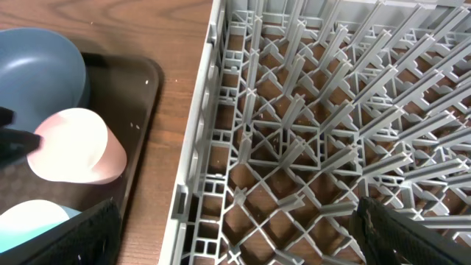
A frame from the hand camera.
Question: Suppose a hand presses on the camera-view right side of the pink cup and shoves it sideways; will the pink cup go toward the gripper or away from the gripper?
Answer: Away from the gripper

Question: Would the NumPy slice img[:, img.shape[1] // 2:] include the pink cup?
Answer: No

